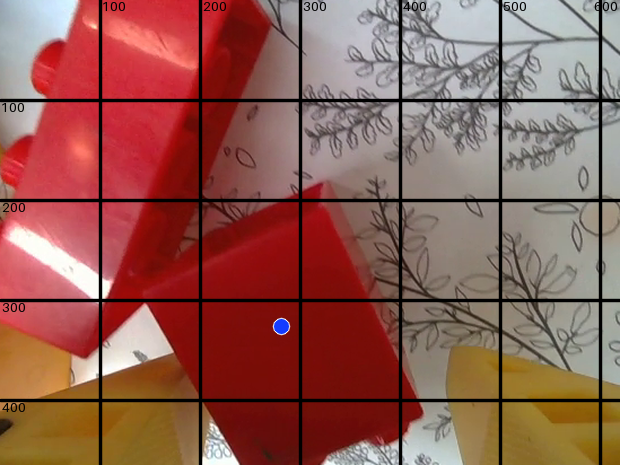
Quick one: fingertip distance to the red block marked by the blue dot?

3.0 centimeters away.

